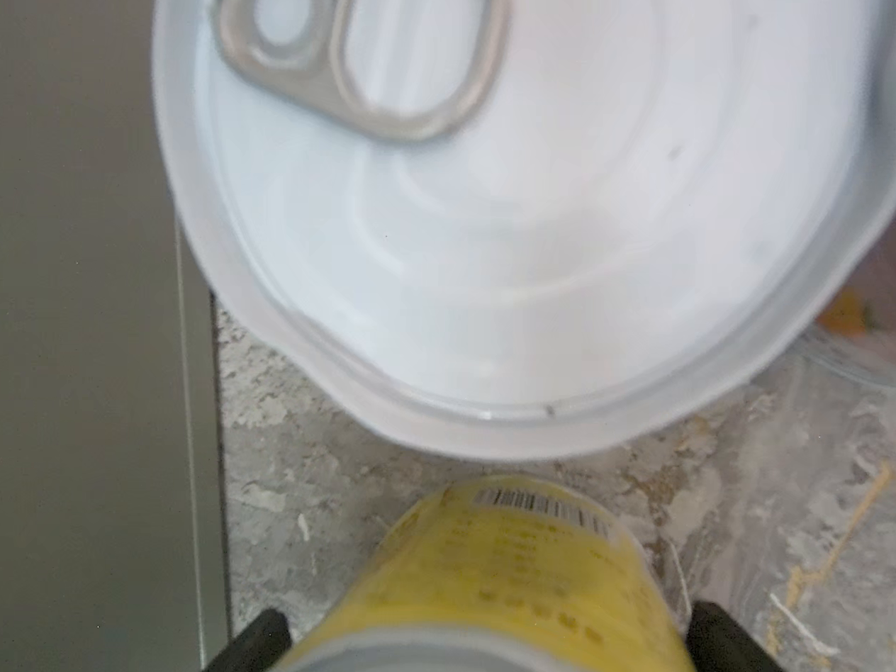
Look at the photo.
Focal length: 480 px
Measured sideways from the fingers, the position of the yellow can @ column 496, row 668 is 0.1 inches right.
